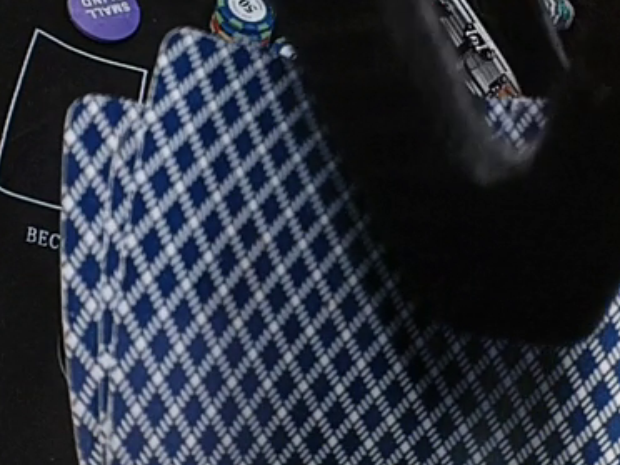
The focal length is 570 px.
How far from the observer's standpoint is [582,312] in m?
0.04

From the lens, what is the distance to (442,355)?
5.4 centimetres

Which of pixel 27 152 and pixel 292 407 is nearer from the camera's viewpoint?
pixel 292 407

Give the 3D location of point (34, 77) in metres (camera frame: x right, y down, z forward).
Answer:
(-0.146, -0.078, 0.266)

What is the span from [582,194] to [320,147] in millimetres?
25

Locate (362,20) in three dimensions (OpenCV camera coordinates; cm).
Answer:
(0.4, -1.5, 3.9)

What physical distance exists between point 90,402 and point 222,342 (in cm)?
1.4

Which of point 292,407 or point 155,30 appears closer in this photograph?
point 292,407

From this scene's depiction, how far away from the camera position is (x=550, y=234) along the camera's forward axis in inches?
1.54

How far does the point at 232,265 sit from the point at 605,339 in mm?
38

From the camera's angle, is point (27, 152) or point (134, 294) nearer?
point (134, 294)

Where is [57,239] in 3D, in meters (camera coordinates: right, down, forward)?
(-0.121, 0.005, 0.254)

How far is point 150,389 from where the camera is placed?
0.05m

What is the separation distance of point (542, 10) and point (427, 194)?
0.218 feet

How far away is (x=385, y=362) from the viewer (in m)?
0.05

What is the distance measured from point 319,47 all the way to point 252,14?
32.1 centimetres

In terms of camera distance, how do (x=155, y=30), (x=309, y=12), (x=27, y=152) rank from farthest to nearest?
1. (x=155, y=30)
2. (x=27, y=152)
3. (x=309, y=12)

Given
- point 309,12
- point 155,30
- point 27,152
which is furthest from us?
point 155,30

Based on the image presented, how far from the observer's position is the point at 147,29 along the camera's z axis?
1.047ft

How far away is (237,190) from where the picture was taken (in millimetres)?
51

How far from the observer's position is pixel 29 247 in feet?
0.80

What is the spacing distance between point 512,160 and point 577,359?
26mm

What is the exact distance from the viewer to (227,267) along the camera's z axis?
51 mm
